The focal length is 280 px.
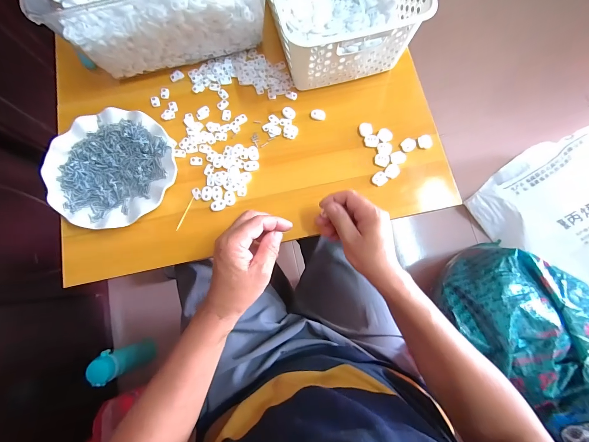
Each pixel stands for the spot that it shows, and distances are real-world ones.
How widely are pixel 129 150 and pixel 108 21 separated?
0.556ft

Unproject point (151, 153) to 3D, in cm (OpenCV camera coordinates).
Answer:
(-21.5, -10.2, 41.8)

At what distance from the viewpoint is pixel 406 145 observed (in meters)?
0.440

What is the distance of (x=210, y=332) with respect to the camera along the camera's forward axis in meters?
0.305

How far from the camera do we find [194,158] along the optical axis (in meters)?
0.434

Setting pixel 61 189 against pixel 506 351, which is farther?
pixel 506 351

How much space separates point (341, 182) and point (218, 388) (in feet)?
1.203

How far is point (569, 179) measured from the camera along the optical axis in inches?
33.61

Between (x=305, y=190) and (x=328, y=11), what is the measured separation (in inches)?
11.14

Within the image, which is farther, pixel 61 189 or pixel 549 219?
pixel 549 219

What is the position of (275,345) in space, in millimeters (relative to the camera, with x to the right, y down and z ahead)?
(-31, 202, 449)

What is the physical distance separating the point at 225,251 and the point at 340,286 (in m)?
0.251

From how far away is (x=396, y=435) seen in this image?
271 millimetres

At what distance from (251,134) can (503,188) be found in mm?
835

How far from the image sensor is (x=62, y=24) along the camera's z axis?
0.363 meters

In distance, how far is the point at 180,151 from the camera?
0.436 m

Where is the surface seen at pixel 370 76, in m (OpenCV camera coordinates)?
(0.128, -0.245, 0.471)

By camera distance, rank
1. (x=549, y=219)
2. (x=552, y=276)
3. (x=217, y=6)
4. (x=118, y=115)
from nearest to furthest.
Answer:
(x=217, y=6) < (x=118, y=115) < (x=552, y=276) < (x=549, y=219)

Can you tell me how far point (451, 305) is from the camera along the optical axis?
2.113 feet

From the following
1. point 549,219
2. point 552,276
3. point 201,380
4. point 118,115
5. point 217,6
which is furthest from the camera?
point 549,219

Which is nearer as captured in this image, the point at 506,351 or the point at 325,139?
the point at 325,139

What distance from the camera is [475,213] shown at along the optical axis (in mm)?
906

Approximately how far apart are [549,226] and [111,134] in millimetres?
1178
